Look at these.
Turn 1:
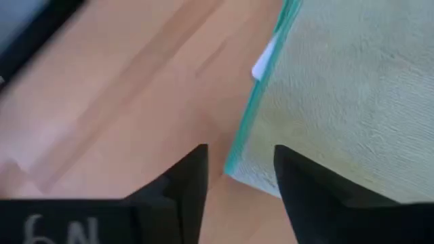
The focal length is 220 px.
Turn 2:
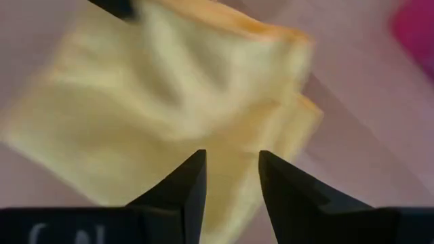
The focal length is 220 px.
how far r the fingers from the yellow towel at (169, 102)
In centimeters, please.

6.9

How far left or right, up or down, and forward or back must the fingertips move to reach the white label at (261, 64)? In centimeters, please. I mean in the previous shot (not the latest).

2.4 right / 3.7 up / 8.1 forward

